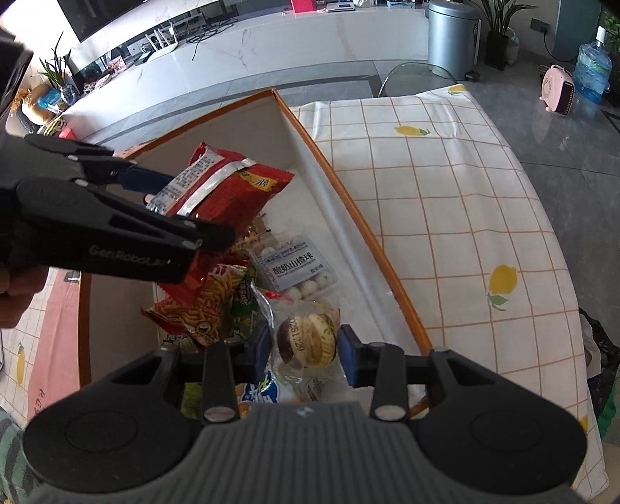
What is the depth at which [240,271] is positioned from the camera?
244mm

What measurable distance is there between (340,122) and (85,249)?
373mm

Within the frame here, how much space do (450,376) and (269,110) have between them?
285 millimetres

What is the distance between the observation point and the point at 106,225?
8.7cm

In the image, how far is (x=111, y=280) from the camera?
0.223m

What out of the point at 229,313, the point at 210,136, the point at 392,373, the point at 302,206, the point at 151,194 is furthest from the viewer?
the point at 302,206

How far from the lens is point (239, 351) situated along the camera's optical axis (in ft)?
0.316

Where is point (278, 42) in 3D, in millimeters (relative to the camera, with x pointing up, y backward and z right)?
(1126, -1186, -144)

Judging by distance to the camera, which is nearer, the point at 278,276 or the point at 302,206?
the point at 278,276

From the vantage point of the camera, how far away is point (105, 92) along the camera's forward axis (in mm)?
1315

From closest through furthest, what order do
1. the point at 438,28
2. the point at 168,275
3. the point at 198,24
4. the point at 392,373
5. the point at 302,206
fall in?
the point at 392,373 < the point at 168,275 < the point at 302,206 < the point at 438,28 < the point at 198,24

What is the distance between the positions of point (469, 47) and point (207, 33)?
1.389 metres

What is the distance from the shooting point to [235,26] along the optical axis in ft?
3.855

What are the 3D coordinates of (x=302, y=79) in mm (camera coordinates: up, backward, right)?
(898, -1241, -19)

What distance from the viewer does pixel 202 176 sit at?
188 millimetres

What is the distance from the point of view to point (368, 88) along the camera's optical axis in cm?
110.9

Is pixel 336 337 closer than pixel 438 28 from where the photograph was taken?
Yes

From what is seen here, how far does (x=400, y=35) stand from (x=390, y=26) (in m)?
0.077

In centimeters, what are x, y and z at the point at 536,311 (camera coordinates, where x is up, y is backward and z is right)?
(-4.9, -21.0, 21.9)

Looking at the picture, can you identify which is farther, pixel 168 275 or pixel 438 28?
pixel 438 28

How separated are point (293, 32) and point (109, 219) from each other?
1.549m

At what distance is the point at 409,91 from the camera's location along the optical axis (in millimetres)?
1065

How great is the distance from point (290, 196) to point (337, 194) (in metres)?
0.145
